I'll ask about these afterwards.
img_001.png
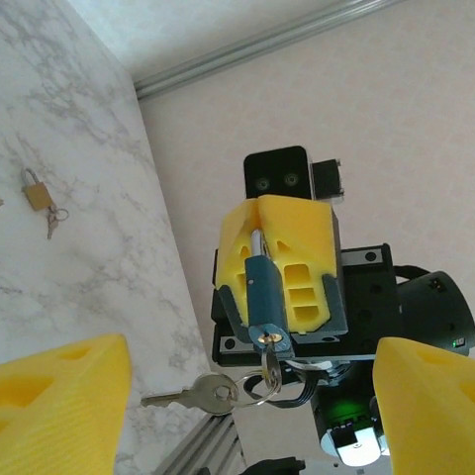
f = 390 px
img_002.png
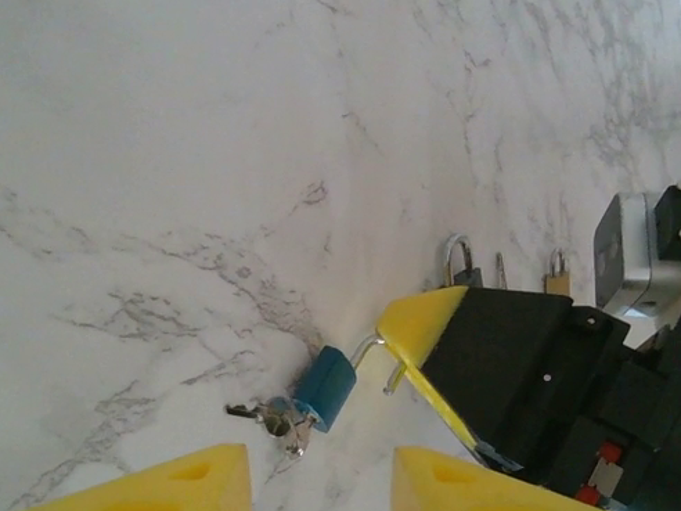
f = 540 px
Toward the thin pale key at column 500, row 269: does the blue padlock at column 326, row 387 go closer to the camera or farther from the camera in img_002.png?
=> farther
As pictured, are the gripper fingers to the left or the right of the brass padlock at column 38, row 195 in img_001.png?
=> right
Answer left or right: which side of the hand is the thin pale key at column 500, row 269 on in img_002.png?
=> right
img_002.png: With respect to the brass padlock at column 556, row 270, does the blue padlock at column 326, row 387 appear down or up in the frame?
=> down
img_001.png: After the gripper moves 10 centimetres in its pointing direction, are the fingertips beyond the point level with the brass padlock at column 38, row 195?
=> no
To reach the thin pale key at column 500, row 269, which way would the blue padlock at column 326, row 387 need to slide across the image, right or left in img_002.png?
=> right
